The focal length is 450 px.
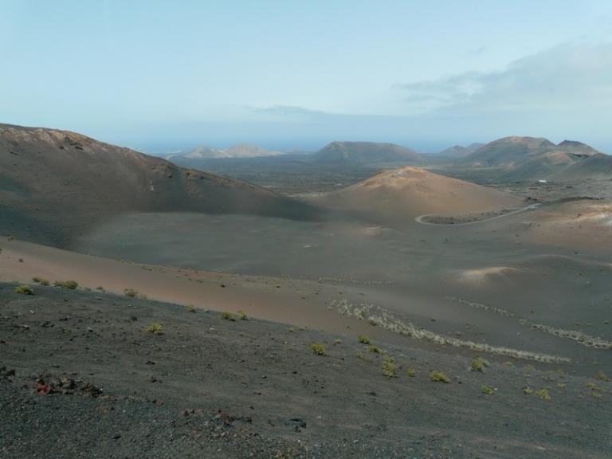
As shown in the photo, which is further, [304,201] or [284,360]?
[304,201]

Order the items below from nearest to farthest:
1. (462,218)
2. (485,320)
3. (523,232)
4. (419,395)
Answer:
(419,395) < (485,320) < (523,232) < (462,218)

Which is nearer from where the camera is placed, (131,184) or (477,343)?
(477,343)

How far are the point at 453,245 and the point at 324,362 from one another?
3942 cm

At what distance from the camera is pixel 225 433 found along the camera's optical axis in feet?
21.0

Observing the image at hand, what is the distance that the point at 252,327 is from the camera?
15.3 m

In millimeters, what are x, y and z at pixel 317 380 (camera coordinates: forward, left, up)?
(11289, -289, -3775)

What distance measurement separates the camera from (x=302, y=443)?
264 inches

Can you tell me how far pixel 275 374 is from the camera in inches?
437

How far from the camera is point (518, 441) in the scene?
30.8 feet

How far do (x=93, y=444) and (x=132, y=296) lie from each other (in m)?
11.3

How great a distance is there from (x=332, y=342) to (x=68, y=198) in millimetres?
43107

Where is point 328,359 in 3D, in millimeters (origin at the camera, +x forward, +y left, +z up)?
(13375, -673, -3859)

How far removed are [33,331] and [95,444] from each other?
213 inches

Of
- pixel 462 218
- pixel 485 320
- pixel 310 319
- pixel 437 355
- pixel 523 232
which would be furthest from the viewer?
pixel 462 218

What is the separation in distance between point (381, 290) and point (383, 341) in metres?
11.9

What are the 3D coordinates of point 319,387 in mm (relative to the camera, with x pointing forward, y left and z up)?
(10727, -312, -3757)

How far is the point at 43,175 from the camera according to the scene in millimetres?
50469

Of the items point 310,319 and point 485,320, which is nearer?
point 310,319

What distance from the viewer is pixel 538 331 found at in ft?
83.0

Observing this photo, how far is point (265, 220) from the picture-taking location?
57.2 meters

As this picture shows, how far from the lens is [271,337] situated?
14438 millimetres

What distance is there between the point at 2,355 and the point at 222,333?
613cm
